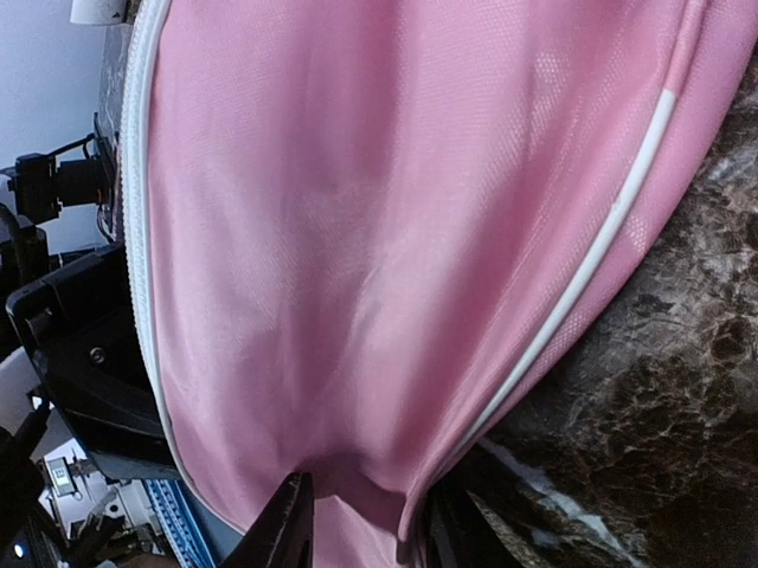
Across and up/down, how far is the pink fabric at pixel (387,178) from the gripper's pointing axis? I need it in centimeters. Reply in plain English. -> It's 0.3 cm to the right and 7.3 cm up in the gripper's frame.
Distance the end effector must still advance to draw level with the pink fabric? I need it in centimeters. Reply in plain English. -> Looks like 1.5 cm.
